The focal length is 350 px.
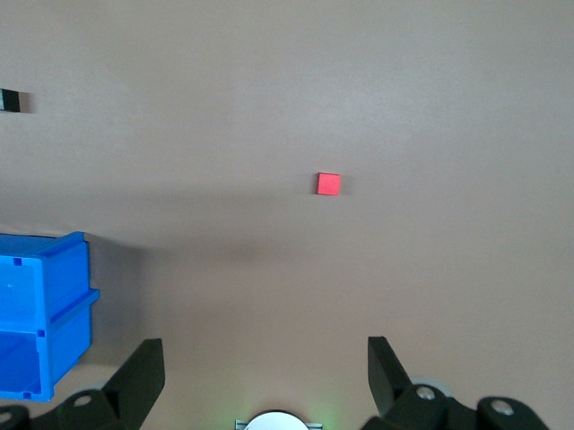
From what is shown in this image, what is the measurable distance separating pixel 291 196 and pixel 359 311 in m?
0.260

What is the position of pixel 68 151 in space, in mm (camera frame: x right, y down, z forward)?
(-408, -120, 637)

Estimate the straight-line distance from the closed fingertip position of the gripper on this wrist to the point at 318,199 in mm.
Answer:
485

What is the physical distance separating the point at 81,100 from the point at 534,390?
3.389 feet

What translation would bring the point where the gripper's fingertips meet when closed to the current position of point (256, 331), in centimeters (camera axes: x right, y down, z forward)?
(-5.5, 17.1, 52.8)

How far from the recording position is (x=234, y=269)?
26.28 inches

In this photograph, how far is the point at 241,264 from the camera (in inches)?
26.19

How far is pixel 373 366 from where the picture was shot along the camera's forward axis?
0.463ft

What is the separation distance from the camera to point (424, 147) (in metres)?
0.610

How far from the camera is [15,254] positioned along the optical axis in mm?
521

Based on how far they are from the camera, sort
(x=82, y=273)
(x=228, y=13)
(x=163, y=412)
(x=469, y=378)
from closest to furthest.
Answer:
(x=228, y=13) → (x=82, y=273) → (x=469, y=378) → (x=163, y=412)

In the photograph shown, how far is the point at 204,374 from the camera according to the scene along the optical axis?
0.715 metres

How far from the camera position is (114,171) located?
64.0cm

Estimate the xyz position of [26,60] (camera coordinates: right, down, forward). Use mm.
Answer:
(-464, -276, 608)

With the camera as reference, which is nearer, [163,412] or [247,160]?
[247,160]

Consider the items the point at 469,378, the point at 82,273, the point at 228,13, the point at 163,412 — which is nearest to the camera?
the point at 228,13

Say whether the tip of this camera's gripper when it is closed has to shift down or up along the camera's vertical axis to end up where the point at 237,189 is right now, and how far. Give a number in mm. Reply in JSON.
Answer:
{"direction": "up", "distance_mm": 109}

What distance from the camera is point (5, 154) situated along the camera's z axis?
642mm

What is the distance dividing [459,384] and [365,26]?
704 millimetres

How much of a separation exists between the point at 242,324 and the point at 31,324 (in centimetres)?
42.7

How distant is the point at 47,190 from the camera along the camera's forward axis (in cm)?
65.2

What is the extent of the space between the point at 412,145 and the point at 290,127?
0.217 m

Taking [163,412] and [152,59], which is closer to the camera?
[152,59]

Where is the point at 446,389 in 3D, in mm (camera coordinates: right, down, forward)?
(318, 351, 698)

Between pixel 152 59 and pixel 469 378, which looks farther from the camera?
pixel 469 378

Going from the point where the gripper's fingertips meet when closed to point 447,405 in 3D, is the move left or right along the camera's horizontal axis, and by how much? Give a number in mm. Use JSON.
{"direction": "right", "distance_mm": 57}

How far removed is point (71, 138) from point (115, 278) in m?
0.276
